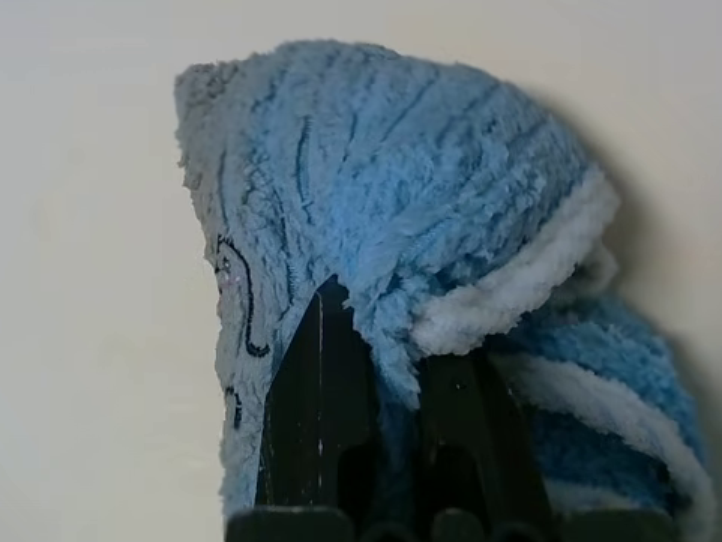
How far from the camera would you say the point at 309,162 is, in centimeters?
I'd say 11.6 centimeters.
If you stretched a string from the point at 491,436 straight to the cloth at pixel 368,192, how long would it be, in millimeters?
It's about 48 millimeters.
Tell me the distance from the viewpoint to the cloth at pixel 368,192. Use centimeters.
Somewhere near 10.7 centimeters.
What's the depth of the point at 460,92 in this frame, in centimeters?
The point at 460,92 sits about 11.5 centimeters away.
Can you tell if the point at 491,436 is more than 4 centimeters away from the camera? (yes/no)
Yes
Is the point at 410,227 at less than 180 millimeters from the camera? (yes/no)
Yes
